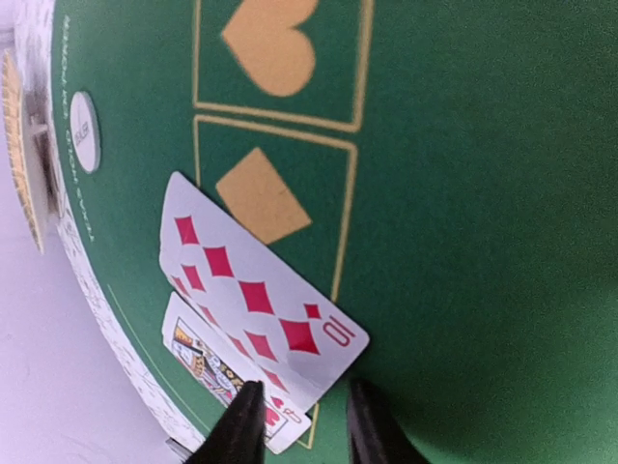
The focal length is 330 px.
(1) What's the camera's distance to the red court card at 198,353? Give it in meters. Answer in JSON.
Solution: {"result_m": 0.148}
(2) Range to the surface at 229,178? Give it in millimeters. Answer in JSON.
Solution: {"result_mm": 93}
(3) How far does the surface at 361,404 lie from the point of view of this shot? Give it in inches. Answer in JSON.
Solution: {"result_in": 3.1}
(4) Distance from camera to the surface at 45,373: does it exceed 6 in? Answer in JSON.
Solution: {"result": true}
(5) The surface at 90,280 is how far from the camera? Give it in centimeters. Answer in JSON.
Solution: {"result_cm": 28.5}
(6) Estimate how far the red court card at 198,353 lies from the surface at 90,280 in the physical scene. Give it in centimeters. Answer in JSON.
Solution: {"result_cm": 21.7}
